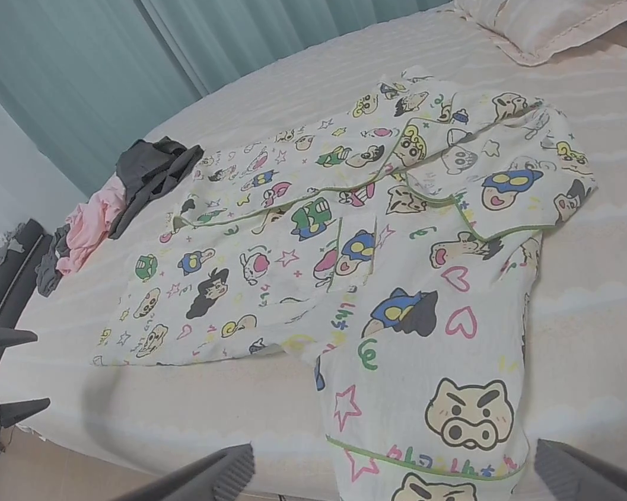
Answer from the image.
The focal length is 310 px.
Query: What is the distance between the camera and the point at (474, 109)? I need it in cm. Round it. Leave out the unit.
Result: 31
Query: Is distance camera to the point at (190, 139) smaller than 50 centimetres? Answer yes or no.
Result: no
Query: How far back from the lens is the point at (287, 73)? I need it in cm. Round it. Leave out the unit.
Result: 97
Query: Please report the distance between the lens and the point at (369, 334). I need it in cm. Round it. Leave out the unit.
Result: 20
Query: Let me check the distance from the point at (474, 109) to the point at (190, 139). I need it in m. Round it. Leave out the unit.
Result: 0.84
